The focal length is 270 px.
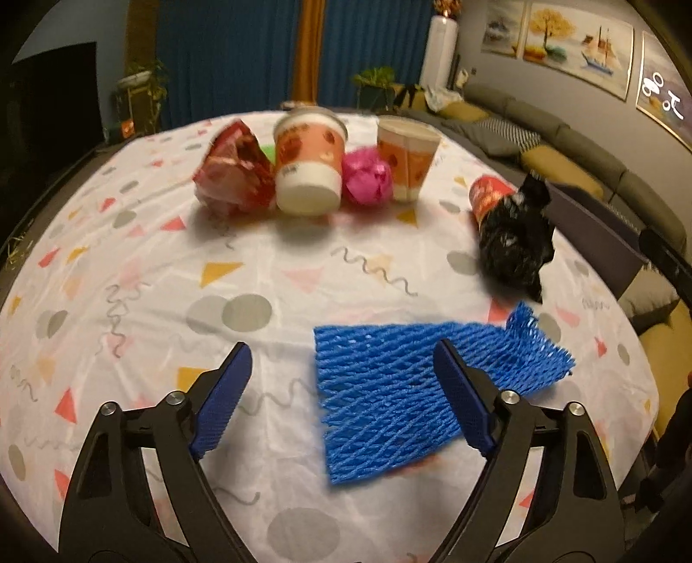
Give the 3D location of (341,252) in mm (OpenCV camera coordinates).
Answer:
(-2, -18, 207)

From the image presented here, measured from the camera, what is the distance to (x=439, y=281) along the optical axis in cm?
19.8

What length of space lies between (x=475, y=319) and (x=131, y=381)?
234 mm

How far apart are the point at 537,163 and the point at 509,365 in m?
1.925

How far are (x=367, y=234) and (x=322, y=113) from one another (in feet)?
0.389

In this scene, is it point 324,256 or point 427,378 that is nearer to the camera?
point 427,378

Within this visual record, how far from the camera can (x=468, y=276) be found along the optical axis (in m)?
0.206

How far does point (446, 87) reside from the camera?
2549mm

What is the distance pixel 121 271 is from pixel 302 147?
0.614 ft

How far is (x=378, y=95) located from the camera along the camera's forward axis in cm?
111.6

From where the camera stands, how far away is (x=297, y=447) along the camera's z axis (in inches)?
4.19

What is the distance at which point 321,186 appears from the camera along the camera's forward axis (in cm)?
19.4

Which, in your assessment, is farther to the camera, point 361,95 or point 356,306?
point 361,95

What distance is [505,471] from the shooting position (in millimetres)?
41

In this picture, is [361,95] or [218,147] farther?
[361,95]

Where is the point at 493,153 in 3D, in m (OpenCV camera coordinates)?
(1.032, -0.844, 1.458)

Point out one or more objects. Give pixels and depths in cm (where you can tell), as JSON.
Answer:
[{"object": "crumpled black bag", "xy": [513, 243], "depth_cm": 17.4}, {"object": "red wrapper", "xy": [234, 173], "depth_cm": 18.5}, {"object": "blue foam net", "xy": [411, 390]}, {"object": "red cup", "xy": [489, 197], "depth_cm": 22.7}, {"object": "pink ball", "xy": [368, 176], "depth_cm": 21.8}, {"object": "patterned tablecloth", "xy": [130, 282], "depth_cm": 15.9}]

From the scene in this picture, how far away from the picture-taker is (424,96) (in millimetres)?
2210
